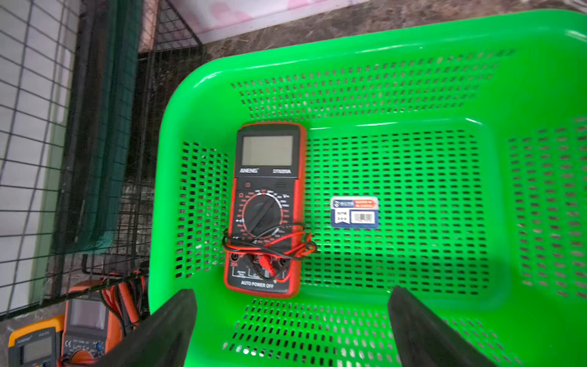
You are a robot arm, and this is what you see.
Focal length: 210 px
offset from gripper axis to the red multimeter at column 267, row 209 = 1.1 in left / 1.5 in down
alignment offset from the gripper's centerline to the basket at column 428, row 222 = 6.0 in right / 2.0 in down
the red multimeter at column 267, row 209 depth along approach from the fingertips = 5.1 in
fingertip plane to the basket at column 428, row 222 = 5.0 in
